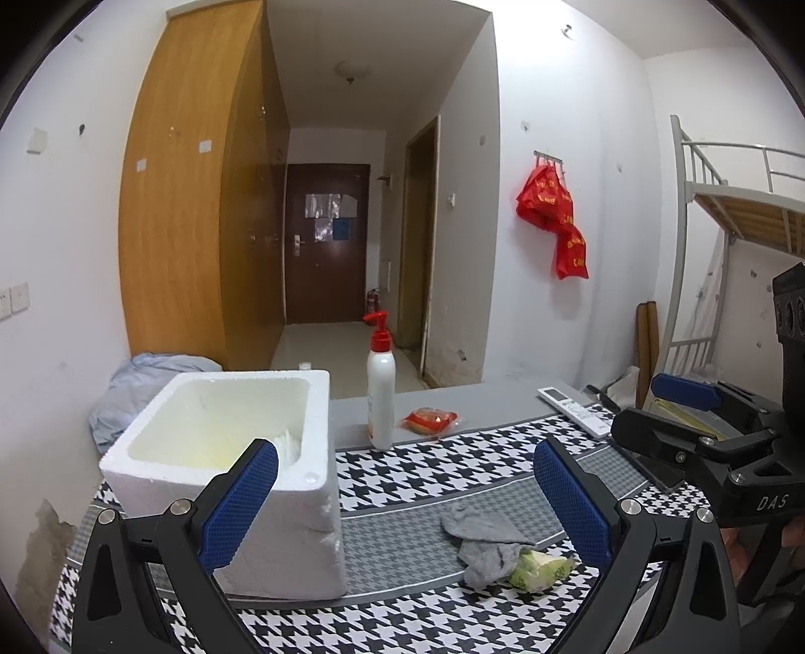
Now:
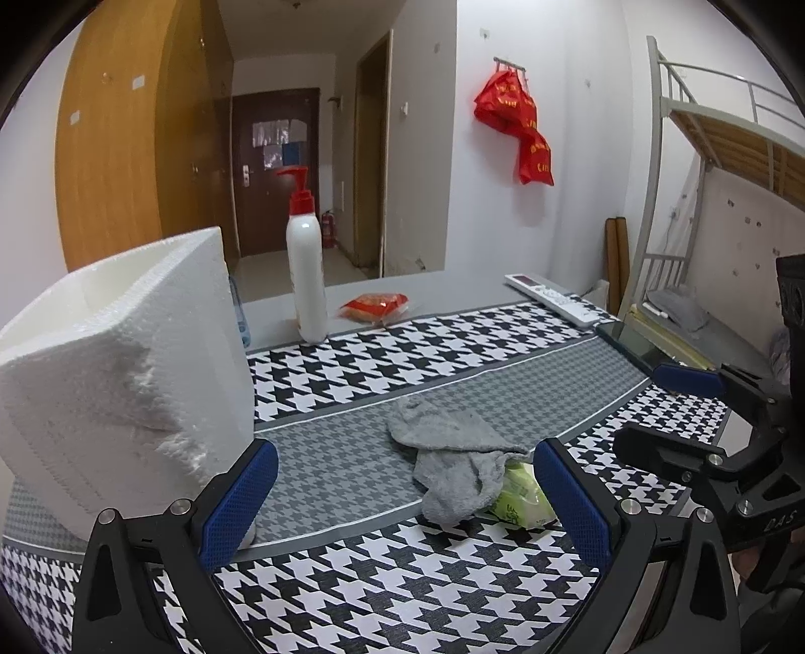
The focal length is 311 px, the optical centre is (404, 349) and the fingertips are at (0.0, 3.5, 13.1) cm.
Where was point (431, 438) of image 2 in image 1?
[472, 532]
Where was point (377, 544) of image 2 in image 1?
[431, 598]
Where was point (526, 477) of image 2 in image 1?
[532, 560]
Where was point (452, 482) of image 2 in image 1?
[485, 561]
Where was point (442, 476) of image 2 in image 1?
[478, 557]
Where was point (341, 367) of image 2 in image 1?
[405, 473]
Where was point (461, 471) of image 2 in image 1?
[491, 554]
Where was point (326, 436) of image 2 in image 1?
[396, 526]
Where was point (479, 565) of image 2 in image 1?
[497, 614]
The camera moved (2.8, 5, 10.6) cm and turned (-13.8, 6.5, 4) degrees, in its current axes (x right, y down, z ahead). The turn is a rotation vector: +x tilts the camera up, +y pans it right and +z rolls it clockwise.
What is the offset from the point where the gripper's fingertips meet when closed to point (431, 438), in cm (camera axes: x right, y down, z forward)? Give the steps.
Same point in image 1: (472, 532)
Lens distortion: too large to triangulate
Depth by eye ≈ 21.1 cm
Right of the camera ≈ 1.8 cm
Down from the camera ≈ 6.2 cm
From the fingertips = (right, down, depth) - fingertips = (1.8, 6.2, 21.1) - (0.0, 3.5, 13.1) = (1.8, 2.7, 8.0) cm
Between the fingers? no
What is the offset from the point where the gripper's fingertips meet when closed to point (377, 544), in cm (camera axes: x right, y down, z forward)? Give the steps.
Same point in image 1: (431, 598)
Lens distortion: too large to triangulate
Depth by eye ≈ 16.5 cm
Right of the camera ≈ -1.7 cm
Down from the camera ≈ 12.1 cm
From the fingertips = (right, down, depth) - fingertips = (-1.7, 12.1, 16.5) - (0.0, 3.5, 13.1) = (-1.7, 8.6, 3.4) cm
Between the fingers? no
